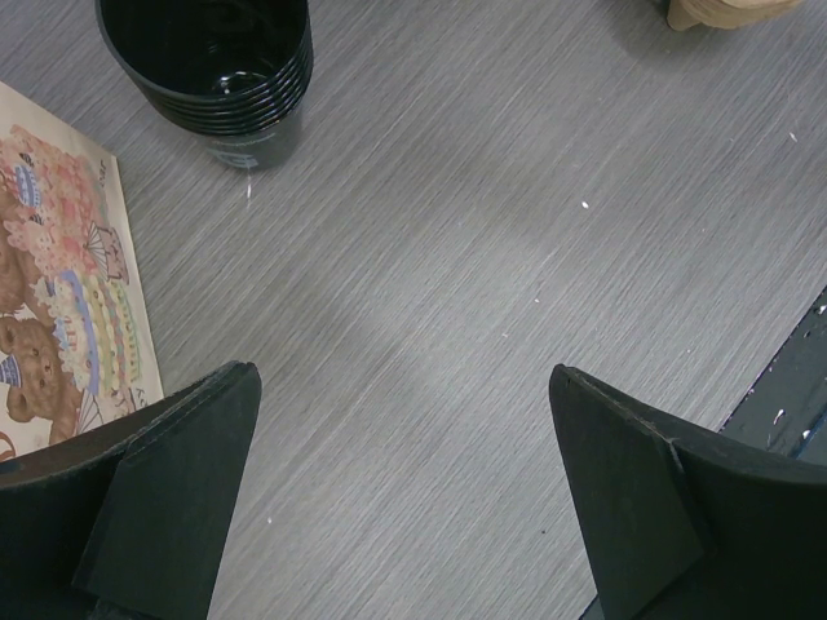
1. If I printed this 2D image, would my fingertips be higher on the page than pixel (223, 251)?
No.
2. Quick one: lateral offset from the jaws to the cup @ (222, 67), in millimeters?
Approximately 111 millimeters to the left.
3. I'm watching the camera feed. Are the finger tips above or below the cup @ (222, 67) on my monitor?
In the shot, the finger tips are below the cup @ (222, 67).
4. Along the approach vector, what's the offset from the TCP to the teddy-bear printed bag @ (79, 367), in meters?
The teddy-bear printed bag @ (79, 367) is 0.055 meters ahead.
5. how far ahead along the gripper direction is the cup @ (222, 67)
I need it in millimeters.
Looks like 230 millimeters.
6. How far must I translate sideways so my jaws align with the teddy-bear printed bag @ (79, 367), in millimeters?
For the teddy-bear printed bag @ (79, 367): 158 millimeters to the left.
